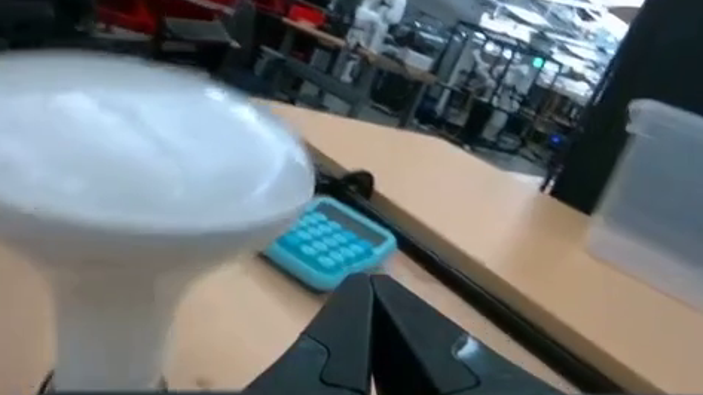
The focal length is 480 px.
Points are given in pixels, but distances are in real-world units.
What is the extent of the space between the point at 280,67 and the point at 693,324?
3370mm

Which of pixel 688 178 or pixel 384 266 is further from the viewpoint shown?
pixel 688 178

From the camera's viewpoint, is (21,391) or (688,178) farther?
(688,178)

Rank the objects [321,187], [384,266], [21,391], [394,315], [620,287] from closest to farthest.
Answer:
[394,315] → [21,391] → [384,266] → [321,187] → [620,287]

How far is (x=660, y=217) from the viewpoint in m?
0.823

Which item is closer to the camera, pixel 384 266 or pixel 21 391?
pixel 21 391

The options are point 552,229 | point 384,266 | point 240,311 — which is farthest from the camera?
point 552,229

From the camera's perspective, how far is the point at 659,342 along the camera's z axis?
586 mm

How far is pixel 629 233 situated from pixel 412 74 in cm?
266.8

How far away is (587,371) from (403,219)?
301 millimetres

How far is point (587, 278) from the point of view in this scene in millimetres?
719

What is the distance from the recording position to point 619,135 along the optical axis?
121.8 centimetres

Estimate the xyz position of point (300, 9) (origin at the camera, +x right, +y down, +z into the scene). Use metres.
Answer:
(-0.399, -1.454, 3.724)

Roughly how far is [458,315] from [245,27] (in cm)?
338.2

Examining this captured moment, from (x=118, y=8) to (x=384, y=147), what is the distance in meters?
2.298

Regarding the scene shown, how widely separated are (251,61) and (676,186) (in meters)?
3.288

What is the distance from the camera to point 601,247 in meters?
0.854

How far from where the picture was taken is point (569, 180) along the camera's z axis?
1.300m

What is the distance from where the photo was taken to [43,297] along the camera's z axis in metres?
0.283

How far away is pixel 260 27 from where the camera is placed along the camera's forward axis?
363.8 centimetres

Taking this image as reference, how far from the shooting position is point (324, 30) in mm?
3668

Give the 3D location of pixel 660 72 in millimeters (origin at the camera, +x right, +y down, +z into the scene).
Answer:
(720, -294, 1167)

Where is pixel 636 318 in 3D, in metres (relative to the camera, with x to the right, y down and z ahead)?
(0.365, 0.156, 0.635)
